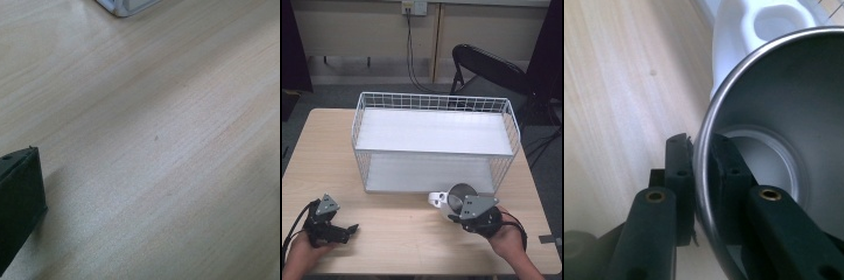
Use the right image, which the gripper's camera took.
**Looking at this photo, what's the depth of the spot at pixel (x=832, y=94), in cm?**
Roughly 12.1 centimeters.

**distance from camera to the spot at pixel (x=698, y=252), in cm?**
About 16.8 centimeters from the camera.

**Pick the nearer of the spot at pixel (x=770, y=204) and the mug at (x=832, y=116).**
The spot at pixel (x=770, y=204), it seems.

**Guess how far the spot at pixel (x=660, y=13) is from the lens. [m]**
Roughly 0.253 meters.

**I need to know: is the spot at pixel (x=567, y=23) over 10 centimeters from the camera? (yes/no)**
yes

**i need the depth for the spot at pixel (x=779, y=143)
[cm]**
17.2 centimeters from the camera.

